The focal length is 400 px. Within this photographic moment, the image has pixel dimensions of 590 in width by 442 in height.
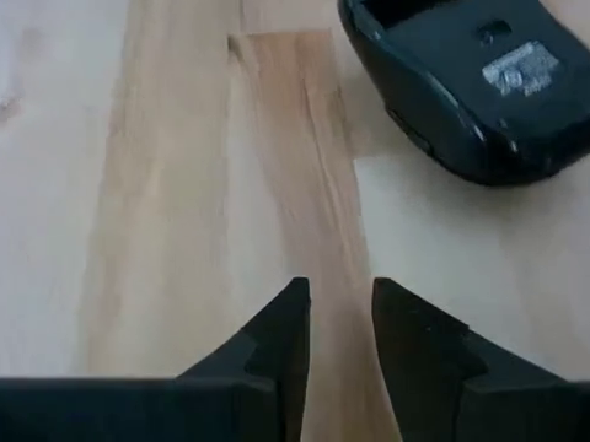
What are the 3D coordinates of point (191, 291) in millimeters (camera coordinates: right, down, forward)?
(-33, 22, 127)

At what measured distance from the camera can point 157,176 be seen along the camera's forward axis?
147mm

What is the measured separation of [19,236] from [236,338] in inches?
4.26

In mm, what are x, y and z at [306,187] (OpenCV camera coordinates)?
(4, -12, 143)

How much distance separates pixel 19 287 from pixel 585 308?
180mm

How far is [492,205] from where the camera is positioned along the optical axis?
13.8cm

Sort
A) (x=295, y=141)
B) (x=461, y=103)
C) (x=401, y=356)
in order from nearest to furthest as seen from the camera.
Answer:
(x=401, y=356)
(x=461, y=103)
(x=295, y=141)

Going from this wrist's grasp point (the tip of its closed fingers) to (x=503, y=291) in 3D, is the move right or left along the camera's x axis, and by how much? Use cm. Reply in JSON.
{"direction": "right", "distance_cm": 5.3}

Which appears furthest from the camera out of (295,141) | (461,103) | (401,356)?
(295,141)

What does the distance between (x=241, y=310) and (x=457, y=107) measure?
0.284ft

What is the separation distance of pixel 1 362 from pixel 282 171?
0.105 meters

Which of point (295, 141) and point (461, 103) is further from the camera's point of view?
point (295, 141)

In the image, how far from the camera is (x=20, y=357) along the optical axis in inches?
4.67

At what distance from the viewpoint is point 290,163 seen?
0.148 meters

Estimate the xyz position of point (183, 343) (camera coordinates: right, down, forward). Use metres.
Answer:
(-0.033, 0.037, 0.120)

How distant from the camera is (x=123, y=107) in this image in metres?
0.163

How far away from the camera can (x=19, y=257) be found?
5.26 inches

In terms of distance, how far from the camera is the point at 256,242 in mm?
134

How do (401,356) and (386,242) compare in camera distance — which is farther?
(386,242)

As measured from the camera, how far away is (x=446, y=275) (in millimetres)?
127

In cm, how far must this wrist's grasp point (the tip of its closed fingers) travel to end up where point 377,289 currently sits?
1.3

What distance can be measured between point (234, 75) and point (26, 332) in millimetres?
120

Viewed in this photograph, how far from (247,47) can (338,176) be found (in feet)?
0.254

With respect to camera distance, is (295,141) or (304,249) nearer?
(304,249)

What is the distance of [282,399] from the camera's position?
0.199 feet

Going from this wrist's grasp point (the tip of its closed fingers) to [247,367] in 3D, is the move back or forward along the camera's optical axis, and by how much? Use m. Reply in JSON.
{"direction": "back", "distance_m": 0.048}

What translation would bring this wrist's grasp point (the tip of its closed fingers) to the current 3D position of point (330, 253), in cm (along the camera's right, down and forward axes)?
(-0.1, -1.0, 2.3)
